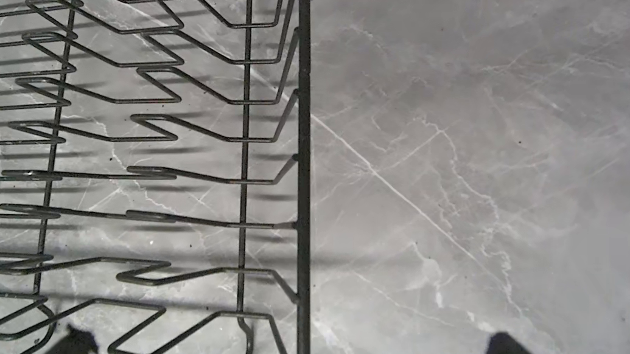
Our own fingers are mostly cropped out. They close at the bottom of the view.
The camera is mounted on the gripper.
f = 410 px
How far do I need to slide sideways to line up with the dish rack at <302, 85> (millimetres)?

right: 10 millimetres

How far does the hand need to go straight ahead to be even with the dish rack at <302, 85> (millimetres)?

approximately 98 millimetres

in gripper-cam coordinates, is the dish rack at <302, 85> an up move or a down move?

up

